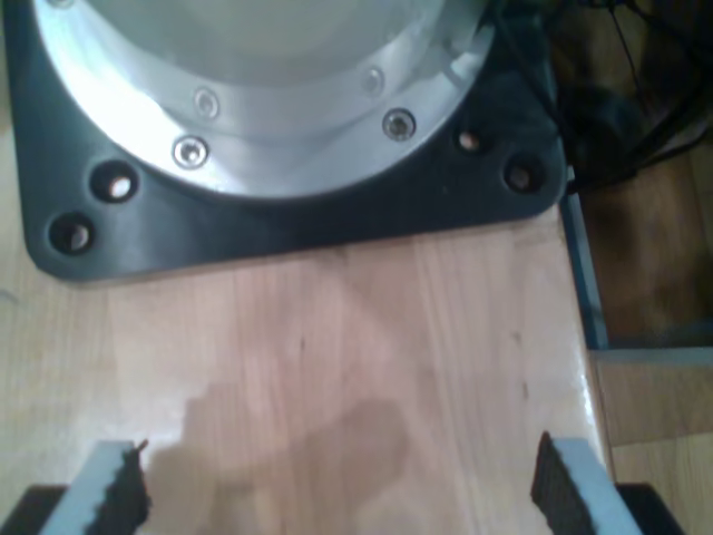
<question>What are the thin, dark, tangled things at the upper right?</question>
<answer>Black cables</answer>
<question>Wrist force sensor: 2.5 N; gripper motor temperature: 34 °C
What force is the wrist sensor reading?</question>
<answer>The wrist force sensor reads 2.5 N.</answer>
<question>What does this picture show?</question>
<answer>A robot gripper's two fingertips reach in at the bottom of a view of a wooden tabletop, where a round silver metal piece is mounted on a black plate with cables beside it.</answer>
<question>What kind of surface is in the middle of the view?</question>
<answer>It is a light-coloured wooden surface.</answer>
<question>Find the distance between the spot at (578, 320) and the camera.</question>
<answer>193 mm</answer>
